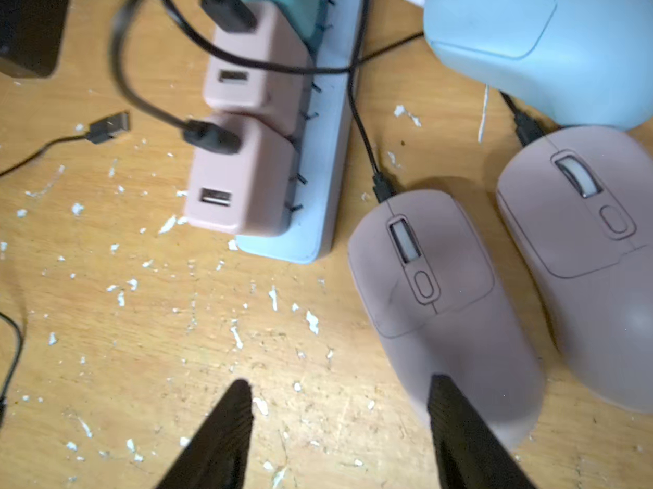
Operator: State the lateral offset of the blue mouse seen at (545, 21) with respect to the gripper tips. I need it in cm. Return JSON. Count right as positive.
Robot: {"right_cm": 8.2}
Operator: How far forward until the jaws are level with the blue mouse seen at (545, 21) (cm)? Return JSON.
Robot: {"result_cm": 8.8}
